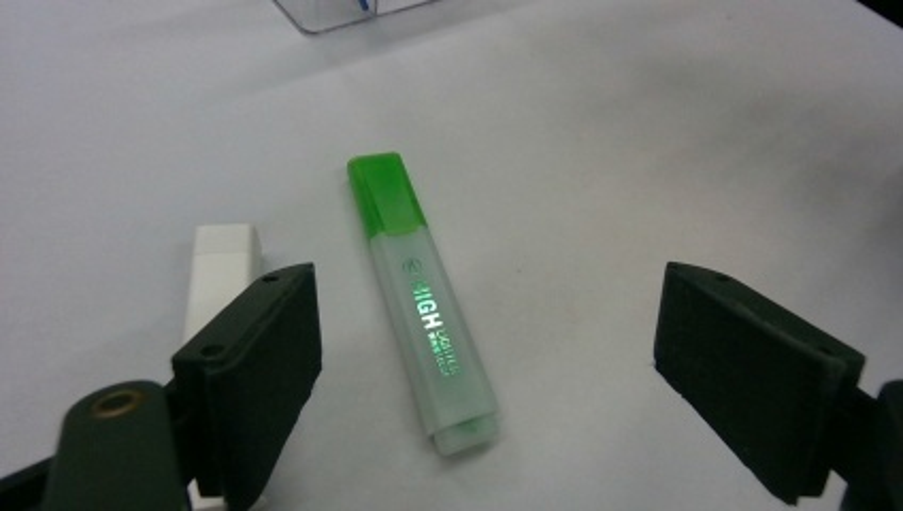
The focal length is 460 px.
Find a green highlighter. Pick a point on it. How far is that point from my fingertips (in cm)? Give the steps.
Where the fingertips would meet: pixel (490, 286), depth ~ 11.4 cm
Green highlighter: pixel (450, 382), depth ~ 15.3 cm
Ahead = object depth - fingertip depth = 15.3 - 11.4 = 3.9 cm
Right of the fingertips ~ -1.0 cm
Down from the fingertips ~ 3.4 cm
Straight-line distance = sqrt(ahead**2 + right**2 + down**2) = sqrt(3.9**2 + (-1.0)**2 + 3.4**2) = 5.3 cm
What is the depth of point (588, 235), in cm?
21.4
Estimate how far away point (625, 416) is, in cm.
17.3
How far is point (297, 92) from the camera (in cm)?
22.5
